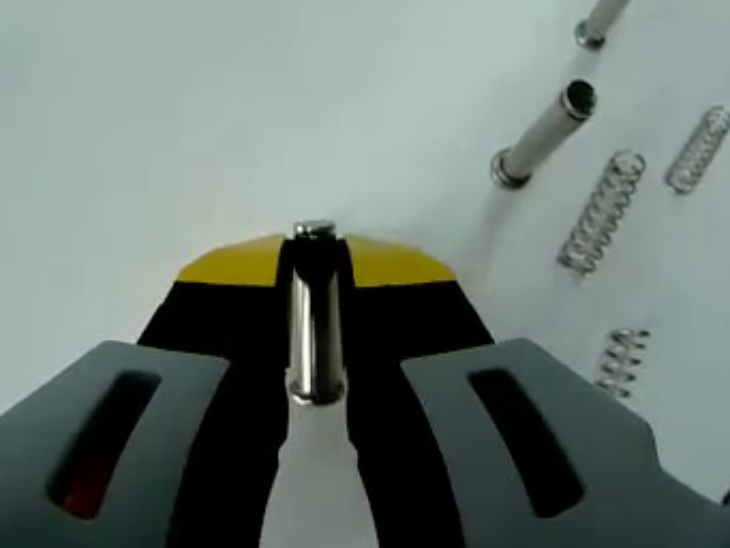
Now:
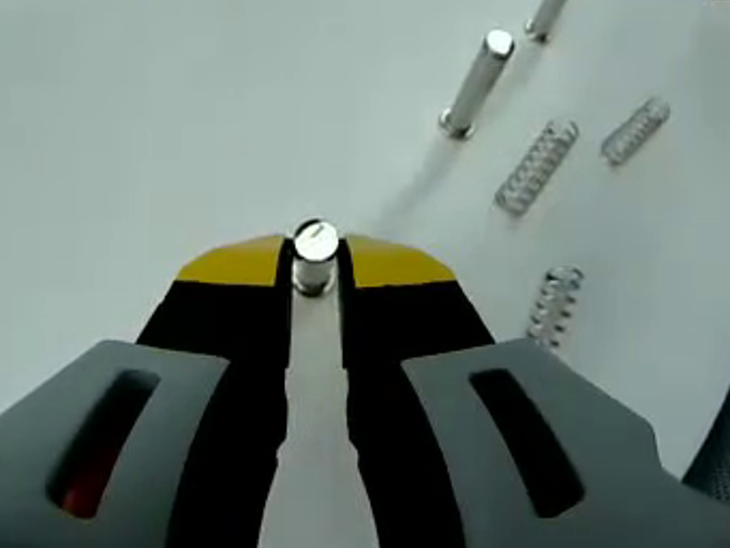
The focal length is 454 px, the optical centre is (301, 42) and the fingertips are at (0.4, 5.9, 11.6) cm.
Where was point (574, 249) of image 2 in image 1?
[640, 301]
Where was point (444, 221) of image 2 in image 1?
[497, 278]
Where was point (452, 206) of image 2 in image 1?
[510, 273]
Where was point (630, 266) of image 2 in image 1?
[694, 309]
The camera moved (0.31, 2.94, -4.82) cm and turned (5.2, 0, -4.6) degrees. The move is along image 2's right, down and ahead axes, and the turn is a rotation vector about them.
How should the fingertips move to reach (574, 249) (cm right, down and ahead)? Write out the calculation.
Match in image 1: (640, 301)
Lens distortion: too large to triangulate
Estimated depth ≈ 15.3 cm
Right of the camera ≈ 11.6 cm
Down from the camera ≈ 8.8 cm
From the fingertips = (right, down, depth) - fingertips = (11.6, 8.8, 15.3) - (0.4, 5.9, 11.6) = (11.2, 2.9, 3.7) cm
Between the fingers? no
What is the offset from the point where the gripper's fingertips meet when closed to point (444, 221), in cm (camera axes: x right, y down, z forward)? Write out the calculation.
Match in image 1: (497, 278)
Lens distortion: too large to triangulate
Estimated depth ≈ 16.6 cm
Right of the camera ≈ 5.7 cm
Down from the camera ≈ 7.2 cm
From the fingertips = (right, down, depth) - fingertips = (5.7, 7.2, 16.6) - (0.4, 5.9, 11.6) = (5.3, 1.3, 5.0) cm
Between the fingers? no
